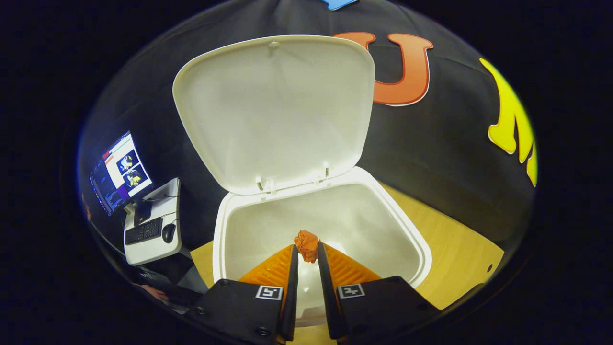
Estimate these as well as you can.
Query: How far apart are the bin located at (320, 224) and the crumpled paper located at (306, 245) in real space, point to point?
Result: 15.4 centimeters
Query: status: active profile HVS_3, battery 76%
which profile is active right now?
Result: the active profile is HVS_3.
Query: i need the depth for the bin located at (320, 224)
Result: 29.0 centimeters
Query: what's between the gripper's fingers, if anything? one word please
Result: paper
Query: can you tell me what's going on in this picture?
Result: a gripper with orange and black fingers is holding a small crumpled orange-brown thing over an open white bin on a wooden table, with a computer screen and keyboard off to the left and big colourful letters on a dark backdrop.
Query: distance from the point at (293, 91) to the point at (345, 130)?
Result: 8.0 centimeters
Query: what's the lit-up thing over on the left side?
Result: a computer monitor
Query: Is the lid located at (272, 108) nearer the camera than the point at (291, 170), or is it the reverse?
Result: the lid located at (272, 108)
